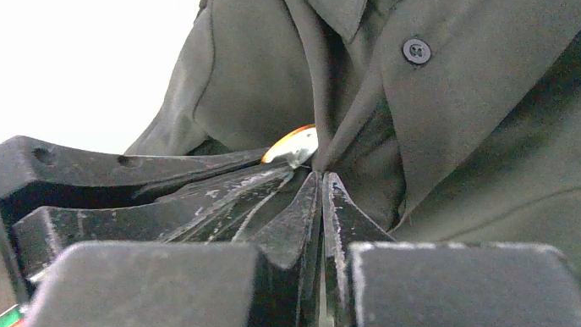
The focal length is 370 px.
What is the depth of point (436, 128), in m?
0.165
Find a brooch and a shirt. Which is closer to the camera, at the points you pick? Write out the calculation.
Brooch: pixel (292, 146), depth: about 19.6 cm
Shirt: pixel (488, 98), depth: about 16.1 cm
Comparison: 16.1 < 19.6
Answer: shirt
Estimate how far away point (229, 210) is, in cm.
18.4
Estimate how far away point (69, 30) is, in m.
0.489
